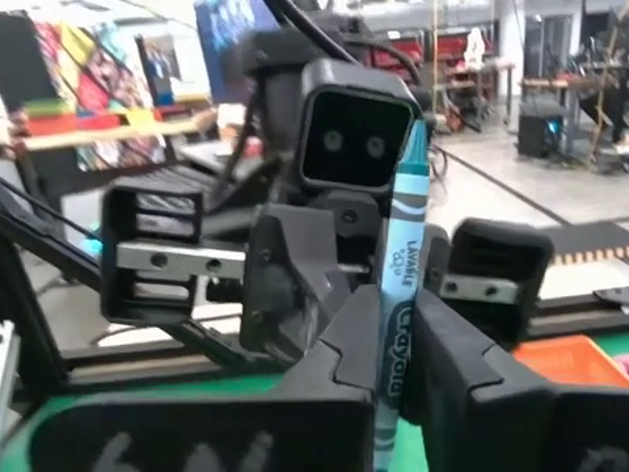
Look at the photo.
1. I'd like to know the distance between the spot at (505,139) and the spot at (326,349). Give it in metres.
5.83 metres
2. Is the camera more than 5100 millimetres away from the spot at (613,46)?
no
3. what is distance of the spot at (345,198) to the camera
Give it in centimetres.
19 centimetres
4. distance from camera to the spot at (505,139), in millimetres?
5208 millimetres
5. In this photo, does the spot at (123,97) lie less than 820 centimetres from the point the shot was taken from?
yes
